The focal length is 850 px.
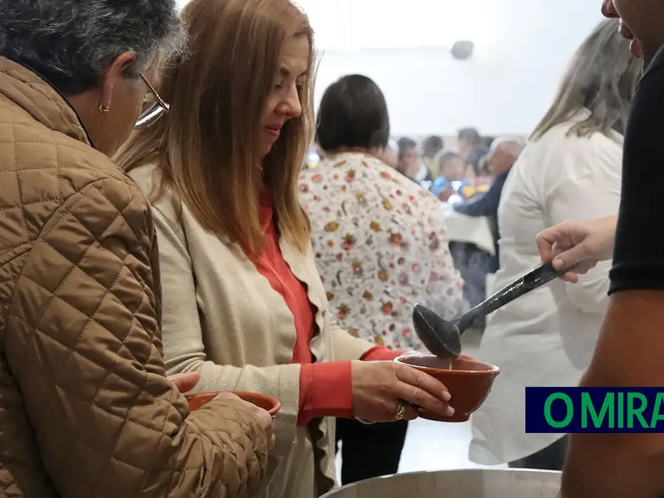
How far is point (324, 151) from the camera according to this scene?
89.4 inches

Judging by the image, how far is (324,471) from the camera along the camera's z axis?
135 cm

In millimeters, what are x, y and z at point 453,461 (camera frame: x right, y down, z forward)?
(467, 817, 3280)

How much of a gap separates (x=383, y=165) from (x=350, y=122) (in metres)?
0.14

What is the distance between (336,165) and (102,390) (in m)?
1.48

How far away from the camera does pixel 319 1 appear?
4.67m

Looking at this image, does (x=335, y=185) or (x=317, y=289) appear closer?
(x=317, y=289)

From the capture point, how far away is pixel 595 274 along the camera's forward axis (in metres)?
1.85

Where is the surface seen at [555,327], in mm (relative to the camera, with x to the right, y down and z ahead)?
(523, 182, 1988)

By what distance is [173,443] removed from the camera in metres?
0.80

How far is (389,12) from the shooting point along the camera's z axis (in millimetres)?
4759

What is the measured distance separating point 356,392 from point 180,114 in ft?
1.60

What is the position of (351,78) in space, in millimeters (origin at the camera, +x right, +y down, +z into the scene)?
(54, -460, 2306)

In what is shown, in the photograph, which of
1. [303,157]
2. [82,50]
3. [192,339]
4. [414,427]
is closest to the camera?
[82,50]

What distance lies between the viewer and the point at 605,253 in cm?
144

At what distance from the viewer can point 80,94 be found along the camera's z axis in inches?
34.8

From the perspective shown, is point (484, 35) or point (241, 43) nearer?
point (241, 43)

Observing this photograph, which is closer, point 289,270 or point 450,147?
point 289,270

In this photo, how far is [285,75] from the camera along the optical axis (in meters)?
1.32

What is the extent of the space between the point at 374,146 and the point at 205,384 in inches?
47.9

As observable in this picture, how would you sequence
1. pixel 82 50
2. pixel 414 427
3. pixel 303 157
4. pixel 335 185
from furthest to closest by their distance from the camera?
pixel 414 427 > pixel 335 185 > pixel 303 157 > pixel 82 50

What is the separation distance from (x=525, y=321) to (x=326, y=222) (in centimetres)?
54

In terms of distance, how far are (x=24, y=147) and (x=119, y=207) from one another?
10 centimetres
